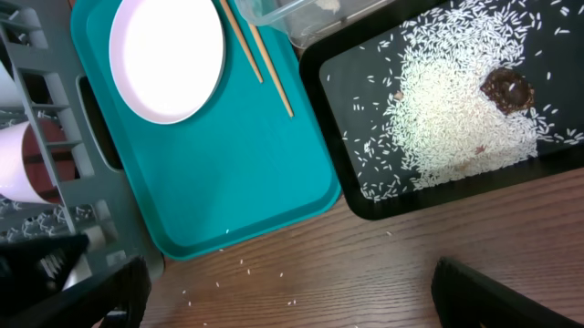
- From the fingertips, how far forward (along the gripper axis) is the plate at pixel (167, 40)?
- 35.4 cm
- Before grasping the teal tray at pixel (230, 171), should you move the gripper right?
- No
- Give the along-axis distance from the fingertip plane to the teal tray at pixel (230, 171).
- 27.7 cm
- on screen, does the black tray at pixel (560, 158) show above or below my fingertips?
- Above
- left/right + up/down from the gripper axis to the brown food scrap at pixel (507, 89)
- Right: 18.9 cm; up: 2.3 cm
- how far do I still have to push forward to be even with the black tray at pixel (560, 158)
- 16.4 cm
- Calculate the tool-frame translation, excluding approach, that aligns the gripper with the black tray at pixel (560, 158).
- Right: 23.6 cm; down: 3.2 cm
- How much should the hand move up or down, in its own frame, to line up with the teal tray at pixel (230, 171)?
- Down: 10.1 cm
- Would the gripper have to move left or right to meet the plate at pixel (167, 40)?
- Left
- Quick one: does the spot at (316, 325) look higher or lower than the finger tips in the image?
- Lower
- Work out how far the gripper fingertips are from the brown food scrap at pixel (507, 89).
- 26.9 cm
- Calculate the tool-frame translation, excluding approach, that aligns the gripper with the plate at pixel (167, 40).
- Left: 16.6 cm; up: 5.7 cm
